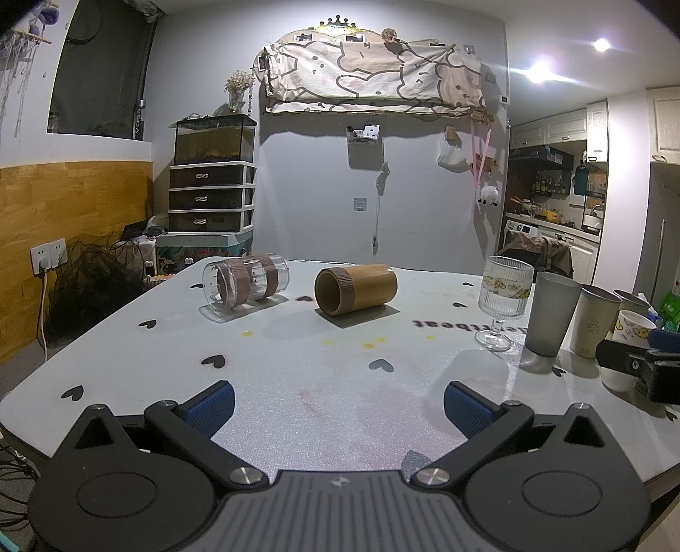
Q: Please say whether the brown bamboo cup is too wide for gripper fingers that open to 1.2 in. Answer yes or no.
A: yes
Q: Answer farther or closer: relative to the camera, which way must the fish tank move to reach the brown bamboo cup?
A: closer
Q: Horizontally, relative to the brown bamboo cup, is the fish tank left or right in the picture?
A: left
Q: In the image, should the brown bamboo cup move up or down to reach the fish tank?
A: up
